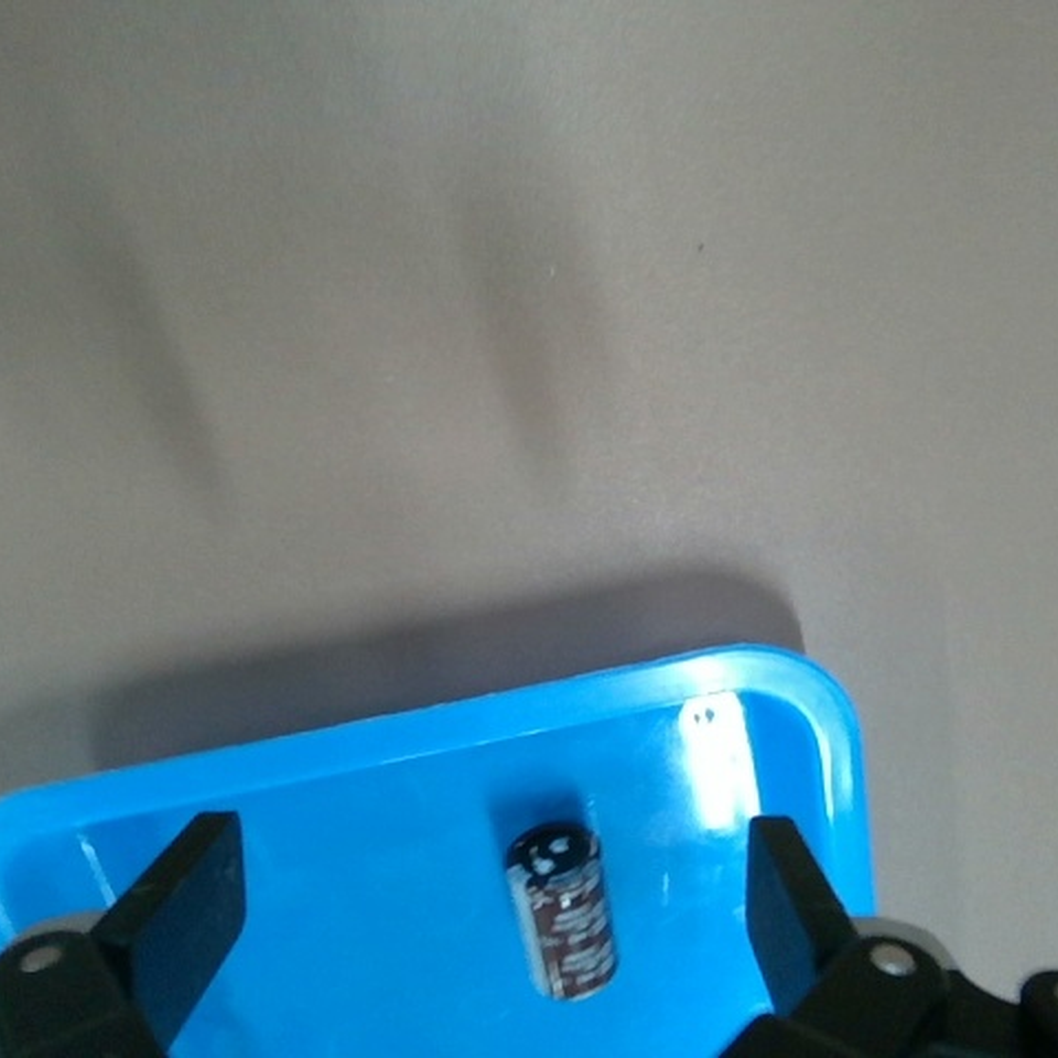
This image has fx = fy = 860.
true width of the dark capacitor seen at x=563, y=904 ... 2.7 centimetres
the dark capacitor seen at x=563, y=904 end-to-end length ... 5.4 centimetres
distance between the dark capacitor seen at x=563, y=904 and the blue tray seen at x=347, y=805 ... 7.5 centimetres
